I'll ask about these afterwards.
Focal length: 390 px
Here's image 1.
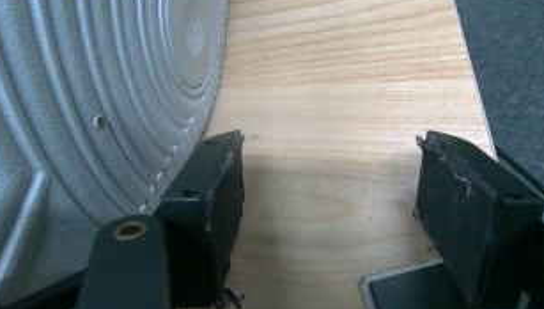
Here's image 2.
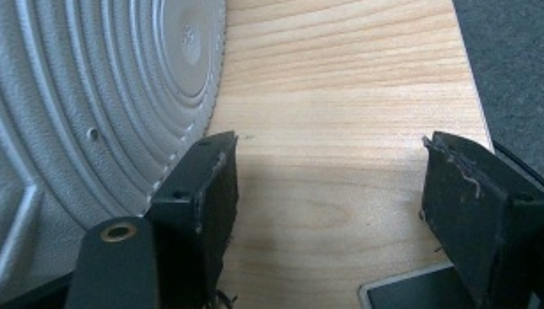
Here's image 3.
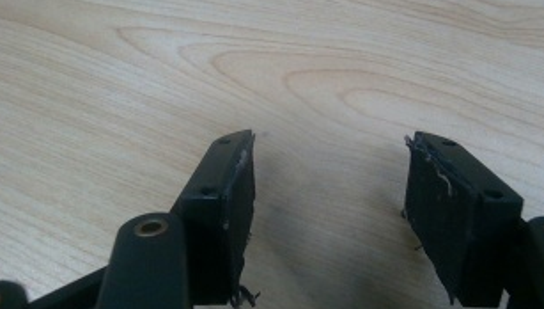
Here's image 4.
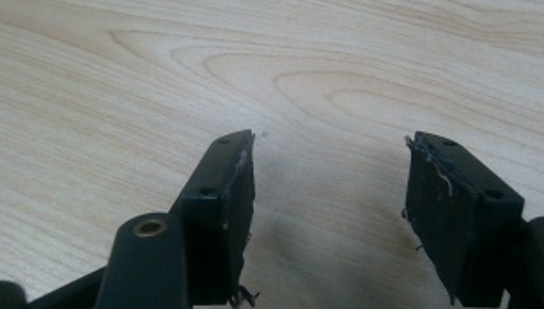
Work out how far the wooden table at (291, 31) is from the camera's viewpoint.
~158 mm
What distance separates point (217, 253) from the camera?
~73 mm
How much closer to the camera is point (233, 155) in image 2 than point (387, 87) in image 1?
38 mm
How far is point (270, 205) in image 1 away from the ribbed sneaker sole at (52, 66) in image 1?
~69 mm
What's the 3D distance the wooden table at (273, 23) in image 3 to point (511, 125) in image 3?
~95 mm
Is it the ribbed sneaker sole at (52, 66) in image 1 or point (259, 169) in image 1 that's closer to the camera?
the ribbed sneaker sole at (52, 66) in image 1
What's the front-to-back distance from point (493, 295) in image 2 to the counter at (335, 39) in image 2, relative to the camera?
~84 mm
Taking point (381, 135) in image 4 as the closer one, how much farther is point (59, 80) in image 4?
~27 mm
